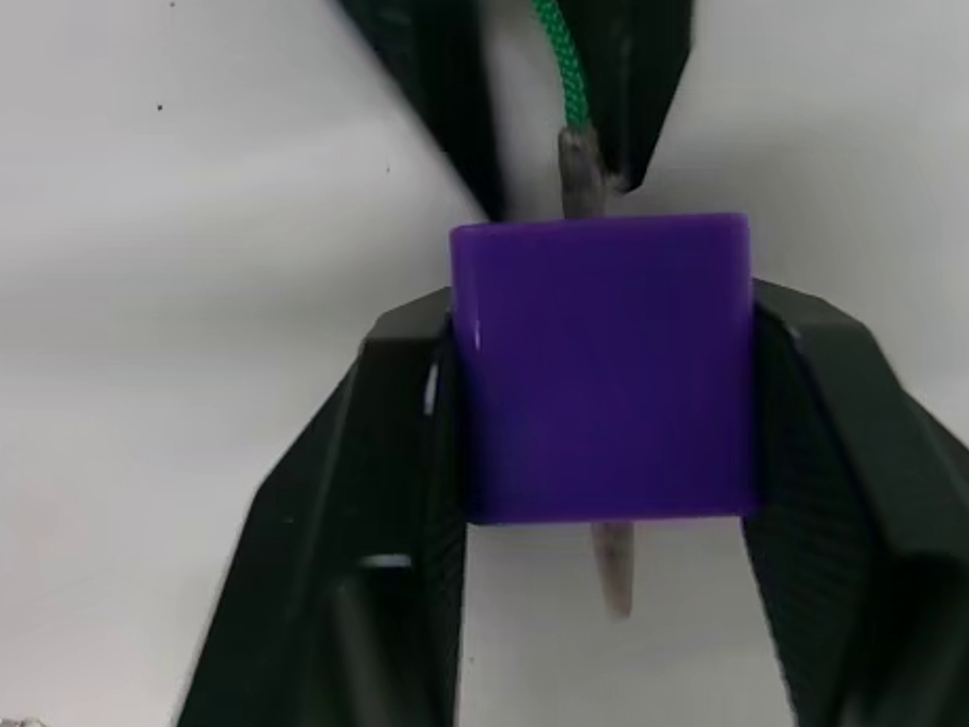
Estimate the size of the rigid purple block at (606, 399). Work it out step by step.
Actual span: about 2.8 cm
Edges: (599, 219), (611, 520)
Span in the image = sqrt((611 - 599)^2 + (520 - 219)^2) = 301 px
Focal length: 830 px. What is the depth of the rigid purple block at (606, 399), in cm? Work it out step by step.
Distance from the camera = focal length * actual span / span in the image = 830 * 2.8 / 301 = 7.7 cm
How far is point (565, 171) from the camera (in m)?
0.098
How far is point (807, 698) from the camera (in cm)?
7.0
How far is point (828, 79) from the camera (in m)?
0.107
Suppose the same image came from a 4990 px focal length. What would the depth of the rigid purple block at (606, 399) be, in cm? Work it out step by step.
Distance from the camera = focal length * actual span / span in the image = 4990 * 2.8 / 301 = 46.4 cm
